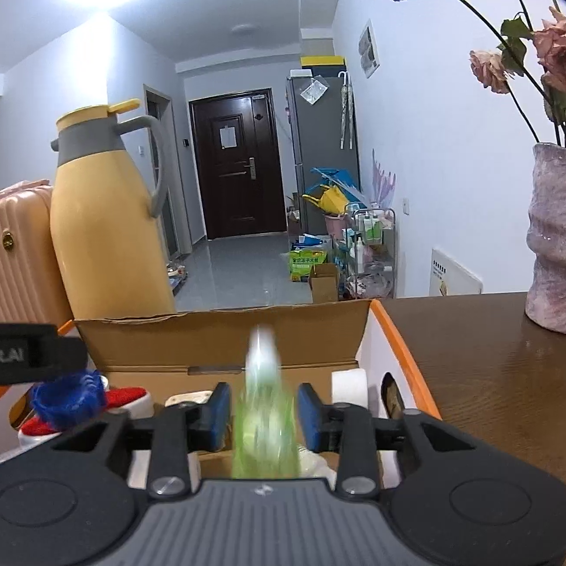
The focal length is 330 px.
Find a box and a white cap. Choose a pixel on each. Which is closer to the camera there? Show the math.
Box: pixel (323, 281), depth ≈ 198.4 cm
White cap: pixel (262, 368), depth ≈ 13.8 cm
Compare the depths: 13.8 < 198.4
Closer: white cap
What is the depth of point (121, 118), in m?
2.285
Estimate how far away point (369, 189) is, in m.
2.272
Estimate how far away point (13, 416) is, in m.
0.215
